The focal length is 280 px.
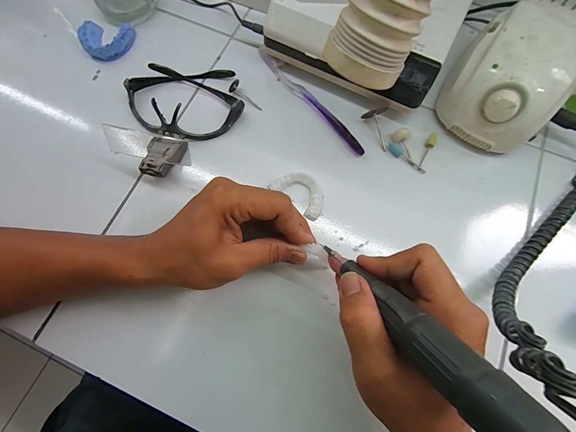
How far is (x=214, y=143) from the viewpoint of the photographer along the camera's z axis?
1.064 feet

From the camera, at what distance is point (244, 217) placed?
22.4 centimetres

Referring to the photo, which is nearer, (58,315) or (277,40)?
(58,315)

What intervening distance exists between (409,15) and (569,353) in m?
0.330

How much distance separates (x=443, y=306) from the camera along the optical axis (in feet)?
0.550

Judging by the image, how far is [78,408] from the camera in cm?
43.4

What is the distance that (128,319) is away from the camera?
0.271m

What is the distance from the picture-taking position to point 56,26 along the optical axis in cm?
44.6

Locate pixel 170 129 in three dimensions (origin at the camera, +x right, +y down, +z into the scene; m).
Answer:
(-0.129, -0.095, 0.312)

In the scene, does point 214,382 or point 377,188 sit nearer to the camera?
point 214,382

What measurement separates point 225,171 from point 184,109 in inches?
3.85

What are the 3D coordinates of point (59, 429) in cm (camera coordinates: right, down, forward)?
(-36.1, 33.8, 45.0)

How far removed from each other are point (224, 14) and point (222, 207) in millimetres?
318

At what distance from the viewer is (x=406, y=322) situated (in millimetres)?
160

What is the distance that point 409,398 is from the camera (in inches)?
6.40

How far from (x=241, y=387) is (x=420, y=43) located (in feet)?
1.213

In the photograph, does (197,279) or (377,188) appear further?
(377,188)

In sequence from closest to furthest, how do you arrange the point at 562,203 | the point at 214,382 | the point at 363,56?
1. the point at 363,56
2. the point at 214,382
3. the point at 562,203

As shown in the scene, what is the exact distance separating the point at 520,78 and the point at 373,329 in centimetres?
28.0

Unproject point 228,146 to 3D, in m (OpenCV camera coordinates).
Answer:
(-0.068, -0.080, 0.325)

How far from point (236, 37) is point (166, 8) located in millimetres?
106

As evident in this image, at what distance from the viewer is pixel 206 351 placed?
0.261m

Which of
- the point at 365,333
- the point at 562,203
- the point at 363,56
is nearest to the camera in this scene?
the point at 365,333
